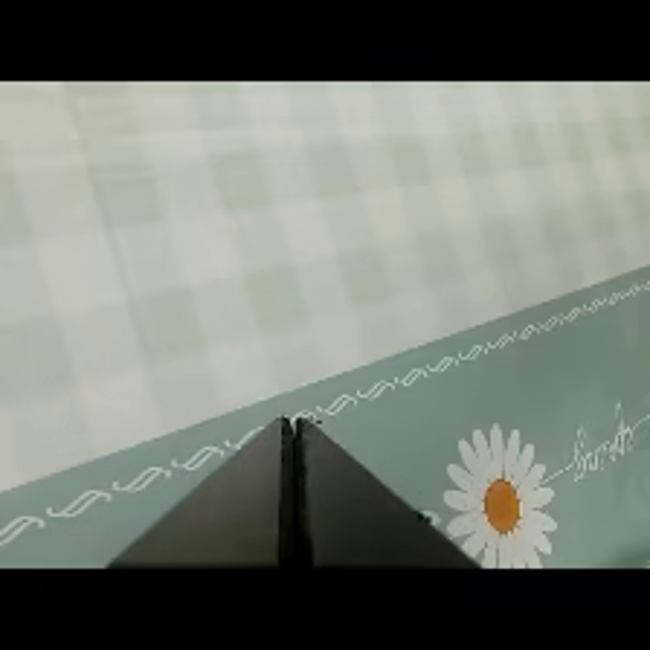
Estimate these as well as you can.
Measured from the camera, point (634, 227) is 691 mm away.
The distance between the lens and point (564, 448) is 564 mm.
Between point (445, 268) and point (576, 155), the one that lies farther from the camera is point (576, 155).
